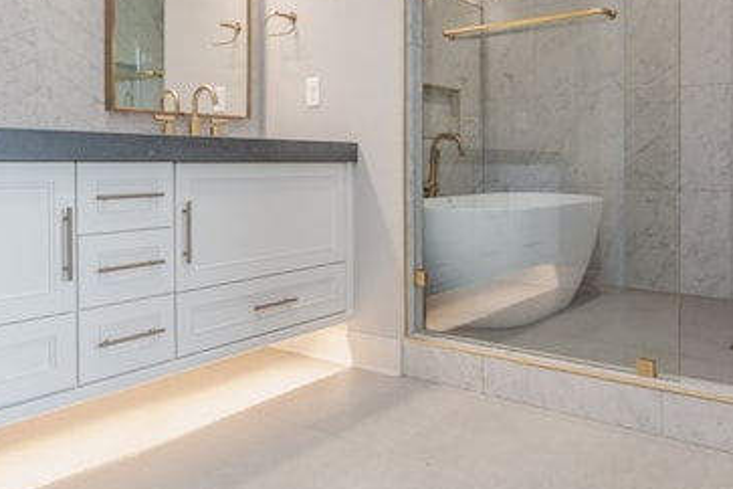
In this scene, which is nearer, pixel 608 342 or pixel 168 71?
pixel 608 342

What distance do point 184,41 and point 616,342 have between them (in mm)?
1956

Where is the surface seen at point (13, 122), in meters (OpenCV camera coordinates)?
(-1.10, -0.39, 2.14)

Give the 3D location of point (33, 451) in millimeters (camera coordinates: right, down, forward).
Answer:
(-908, 561, 1986)

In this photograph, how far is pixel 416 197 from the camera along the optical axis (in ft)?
8.08

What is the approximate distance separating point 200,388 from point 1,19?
1.38 meters

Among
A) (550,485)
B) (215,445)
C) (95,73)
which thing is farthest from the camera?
(95,73)

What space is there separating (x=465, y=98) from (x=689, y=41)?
1.71 meters

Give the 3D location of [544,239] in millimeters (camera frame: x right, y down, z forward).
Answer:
(641, -19, 2266)

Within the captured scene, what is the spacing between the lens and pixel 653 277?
2164 millimetres

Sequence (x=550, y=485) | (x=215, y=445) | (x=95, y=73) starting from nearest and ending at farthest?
(x=550, y=485) → (x=215, y=445) → (x=95, y=73)

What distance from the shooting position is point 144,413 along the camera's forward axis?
2.25 m

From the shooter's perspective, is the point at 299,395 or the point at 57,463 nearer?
the point at 57,463

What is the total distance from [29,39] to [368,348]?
1592 mm

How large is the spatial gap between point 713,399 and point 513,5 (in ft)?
4.76

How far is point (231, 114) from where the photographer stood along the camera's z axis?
273cm

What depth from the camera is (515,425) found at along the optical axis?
2012mm

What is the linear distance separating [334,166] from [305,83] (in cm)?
45

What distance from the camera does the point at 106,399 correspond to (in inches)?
94.1

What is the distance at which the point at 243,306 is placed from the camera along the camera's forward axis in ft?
7.02

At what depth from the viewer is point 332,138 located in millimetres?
2616

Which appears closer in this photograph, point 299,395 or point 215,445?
point 215,445

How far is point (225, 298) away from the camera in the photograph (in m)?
2.08
